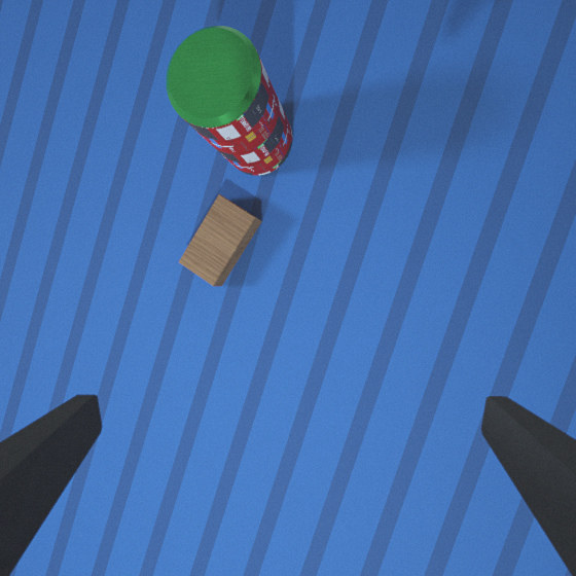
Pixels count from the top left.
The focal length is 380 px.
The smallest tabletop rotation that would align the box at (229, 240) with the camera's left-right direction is 57°.
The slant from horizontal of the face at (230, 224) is 0°.
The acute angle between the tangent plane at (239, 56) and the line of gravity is 90°.
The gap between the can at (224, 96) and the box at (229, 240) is 2.9 centimeters.
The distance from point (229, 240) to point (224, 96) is 13.1 centimeters.
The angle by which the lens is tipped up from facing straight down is 11°.
